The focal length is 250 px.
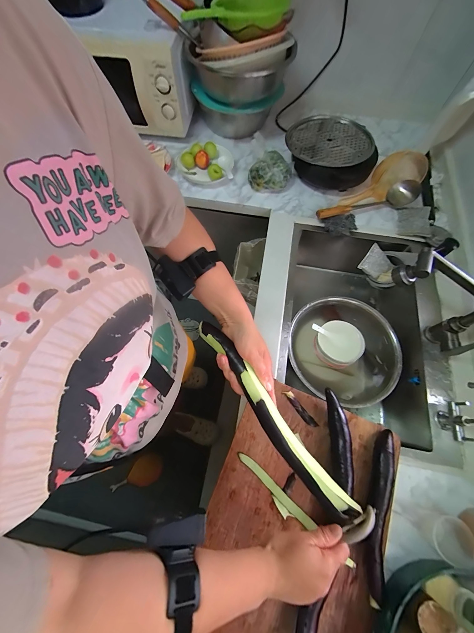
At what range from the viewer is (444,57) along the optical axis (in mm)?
780

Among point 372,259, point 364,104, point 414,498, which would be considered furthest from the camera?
point 364,104

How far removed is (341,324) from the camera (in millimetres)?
724

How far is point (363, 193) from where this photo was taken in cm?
79.7

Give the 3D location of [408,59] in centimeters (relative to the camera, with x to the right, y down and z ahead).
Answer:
(58.8, -88.0, 84.1)

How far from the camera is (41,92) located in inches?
6.46

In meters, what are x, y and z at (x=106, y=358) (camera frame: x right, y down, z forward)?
(-0.128, 0.041, 0.241)

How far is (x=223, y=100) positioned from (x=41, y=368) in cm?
99.5

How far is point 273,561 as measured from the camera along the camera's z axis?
0.322 metres

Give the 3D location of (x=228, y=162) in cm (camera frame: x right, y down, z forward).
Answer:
(-3.0, -54.9, 87.6)

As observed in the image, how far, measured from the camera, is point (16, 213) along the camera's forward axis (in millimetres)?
163

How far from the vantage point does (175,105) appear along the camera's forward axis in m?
0.818

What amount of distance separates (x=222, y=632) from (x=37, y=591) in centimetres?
42.8

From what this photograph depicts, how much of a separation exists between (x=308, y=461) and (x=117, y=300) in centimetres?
36.5

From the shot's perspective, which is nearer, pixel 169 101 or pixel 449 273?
pixel 449 273

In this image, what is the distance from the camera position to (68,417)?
0.693ft

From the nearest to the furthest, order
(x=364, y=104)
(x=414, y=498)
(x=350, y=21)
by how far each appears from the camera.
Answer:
(x=414, y=498) → (x=350, y=21) → (x=364, y=104)

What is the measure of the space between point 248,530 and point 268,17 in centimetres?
128.3

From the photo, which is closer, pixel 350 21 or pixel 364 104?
pixel 350 21

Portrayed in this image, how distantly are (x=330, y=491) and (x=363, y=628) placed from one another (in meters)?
0.313

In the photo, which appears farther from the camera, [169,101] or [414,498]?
[169,101]

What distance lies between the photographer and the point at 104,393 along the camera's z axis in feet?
0.802

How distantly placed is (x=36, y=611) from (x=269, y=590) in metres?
0.256
